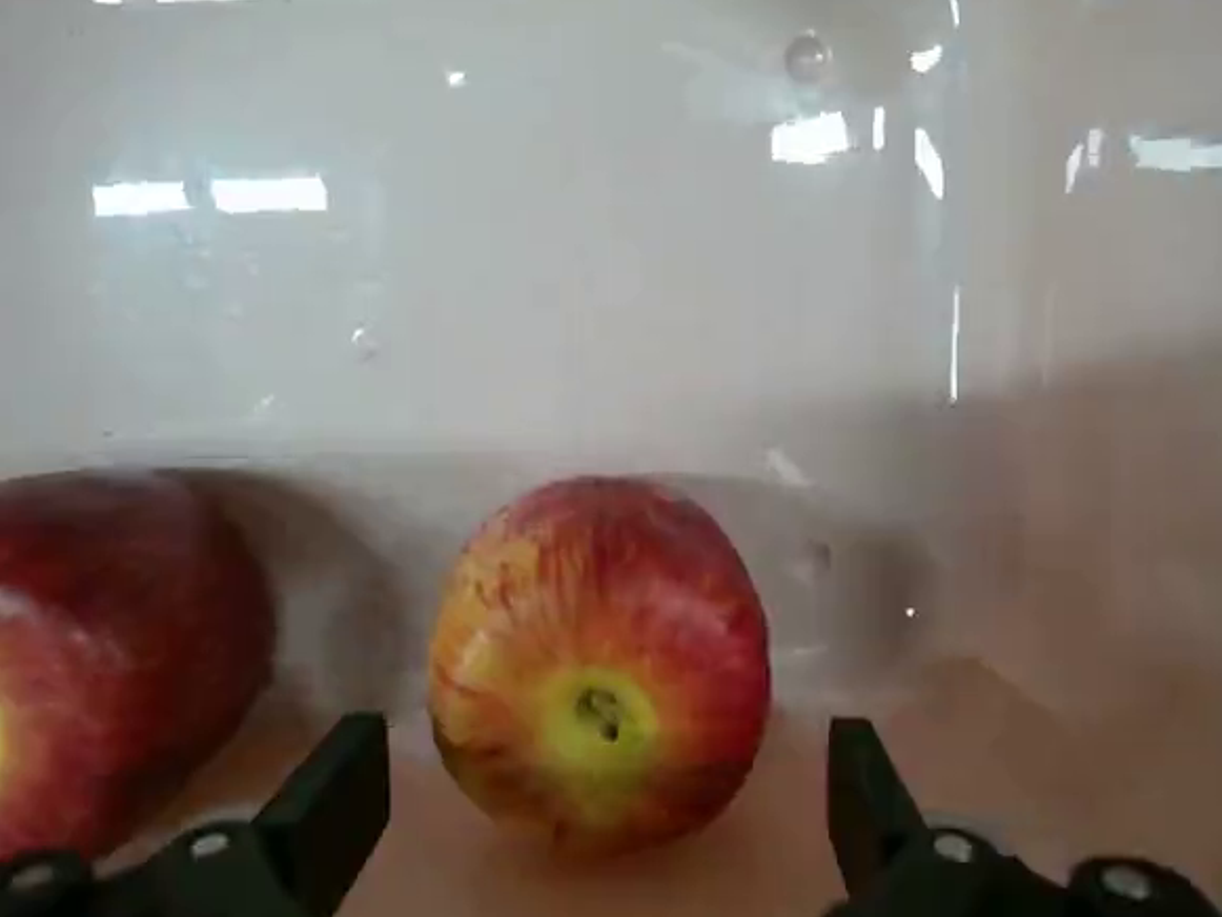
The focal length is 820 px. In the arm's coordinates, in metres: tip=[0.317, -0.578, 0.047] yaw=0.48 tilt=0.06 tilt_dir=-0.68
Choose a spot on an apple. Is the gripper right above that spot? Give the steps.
Apple: at (598, 653)
Spot straight below the gripper: (612, 734)
Offset right in the image ≈ -0.002 m
Offset up in the image ≈ 0.025 m
Image right, in the arm's axes = (cos(yaw), sin(yaw)) = (cos(0.48), sin(0.48)) = (0.887, 0.462)
Image up, in the arm's axes = (-sin(yaw), cos(yaw)) = (-0.462, 0.887)
Move = offset right × image right + offset up × image up = -0.002 × (0.887, 0.462) + 0.025 × (-0.462, 0.887) = (-0.013, 0.021) m
New position = tip + move = (0.317, -0.578) + (-0.013, 0.021) = (0.304, -0.557) m
Length of the move = √((-0.013)² + 0.021²) = 0.025 m
Lined up (within 0.02 m)? 0.025 ≥ 0.02, so no
